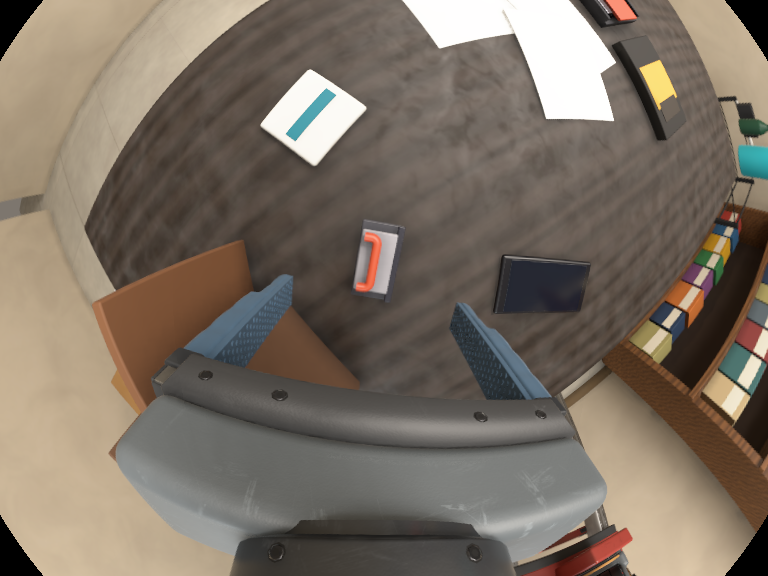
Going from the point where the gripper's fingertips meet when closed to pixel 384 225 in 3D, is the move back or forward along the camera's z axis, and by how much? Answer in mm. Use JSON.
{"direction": "forward", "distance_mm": 84}

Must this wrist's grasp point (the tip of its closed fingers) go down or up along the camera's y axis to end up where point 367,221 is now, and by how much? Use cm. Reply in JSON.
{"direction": "up", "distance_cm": 8.5}

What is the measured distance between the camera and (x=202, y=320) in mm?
200

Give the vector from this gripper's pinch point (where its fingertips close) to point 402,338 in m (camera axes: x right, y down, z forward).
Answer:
(0.032, 0.053, 0.136)

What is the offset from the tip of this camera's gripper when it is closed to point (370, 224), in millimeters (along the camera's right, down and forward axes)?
(-7, -82, 83)

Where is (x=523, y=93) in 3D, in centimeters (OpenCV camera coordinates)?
(17.6, -24.6, 24.5)

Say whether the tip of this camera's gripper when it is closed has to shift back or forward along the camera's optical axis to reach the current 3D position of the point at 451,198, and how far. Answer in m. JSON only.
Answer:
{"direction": "forward", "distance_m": 0.082}

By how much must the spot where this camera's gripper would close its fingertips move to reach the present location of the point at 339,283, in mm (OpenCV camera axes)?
(-45, -17, 110)

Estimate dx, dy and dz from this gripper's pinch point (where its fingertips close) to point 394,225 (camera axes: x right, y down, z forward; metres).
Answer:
(0.020, -0.081, 0.085)

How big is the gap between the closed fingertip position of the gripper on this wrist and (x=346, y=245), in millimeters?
119

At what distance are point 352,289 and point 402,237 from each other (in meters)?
0.08

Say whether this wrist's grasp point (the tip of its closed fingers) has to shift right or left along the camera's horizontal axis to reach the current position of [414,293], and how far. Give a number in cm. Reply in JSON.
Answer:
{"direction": "right", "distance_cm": 4.5}

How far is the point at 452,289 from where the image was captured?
1.065 ft

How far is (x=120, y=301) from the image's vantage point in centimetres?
10.9

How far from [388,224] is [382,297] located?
0.09 metres

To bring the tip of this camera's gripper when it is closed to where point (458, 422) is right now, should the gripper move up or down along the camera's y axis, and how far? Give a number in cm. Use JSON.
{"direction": "down", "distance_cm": 2.6}

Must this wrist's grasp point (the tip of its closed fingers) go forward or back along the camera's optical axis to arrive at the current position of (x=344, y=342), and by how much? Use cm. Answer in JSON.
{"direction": "forward", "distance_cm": 13.5}

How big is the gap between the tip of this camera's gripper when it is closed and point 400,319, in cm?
13.3

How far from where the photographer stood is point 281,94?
0.794 ft
